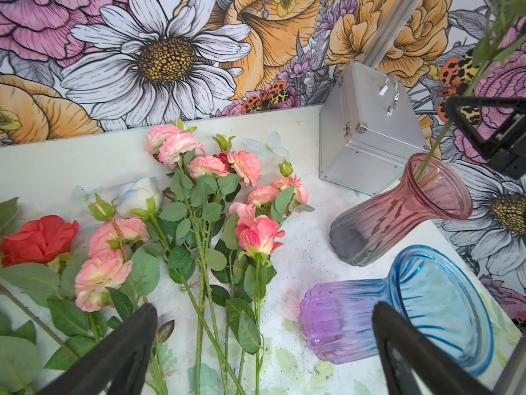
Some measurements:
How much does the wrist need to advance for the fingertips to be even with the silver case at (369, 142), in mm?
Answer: 369
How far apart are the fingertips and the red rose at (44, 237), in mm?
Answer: 342
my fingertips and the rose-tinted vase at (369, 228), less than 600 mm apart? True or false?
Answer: True.
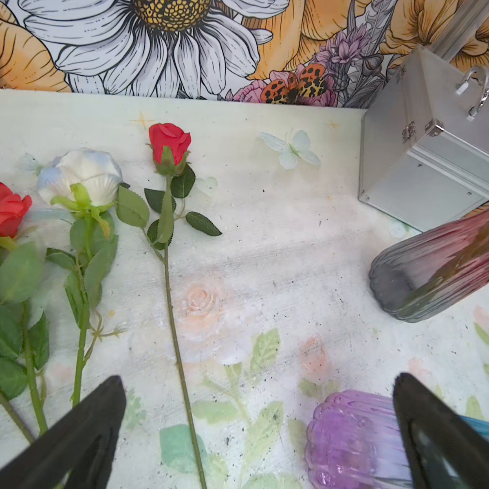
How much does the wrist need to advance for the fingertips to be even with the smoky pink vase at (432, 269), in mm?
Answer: 220
